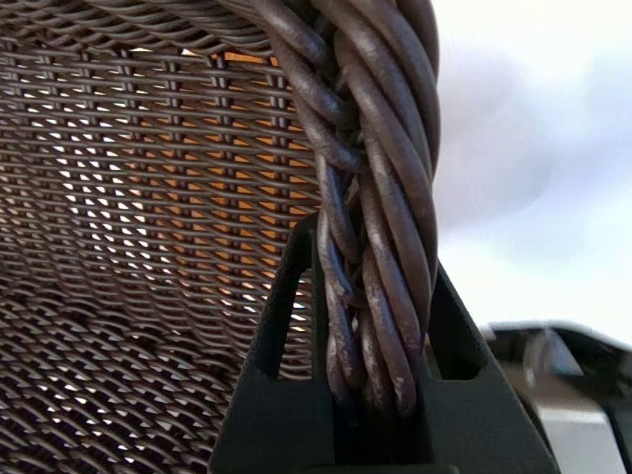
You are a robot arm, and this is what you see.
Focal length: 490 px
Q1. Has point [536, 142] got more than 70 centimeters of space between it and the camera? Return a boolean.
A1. False

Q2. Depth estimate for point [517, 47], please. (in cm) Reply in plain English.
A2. From where the picture was taken, point [517, 47] is about 41.0 centimeters away.

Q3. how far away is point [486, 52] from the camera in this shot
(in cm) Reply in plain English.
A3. The distance between the lens and point [486, 52] is 42.5 centimeters.

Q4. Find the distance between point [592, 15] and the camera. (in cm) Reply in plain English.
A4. From the lens, point [592, 15] is about 37.0 centimeters away.

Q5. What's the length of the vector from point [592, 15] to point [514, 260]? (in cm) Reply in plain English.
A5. Point [592, 15] and point [514, 260] sit about 21.2 centimeters from each other.

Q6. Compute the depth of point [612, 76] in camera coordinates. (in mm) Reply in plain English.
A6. The camera is separated from point [612, 76] by 373 millimeters.

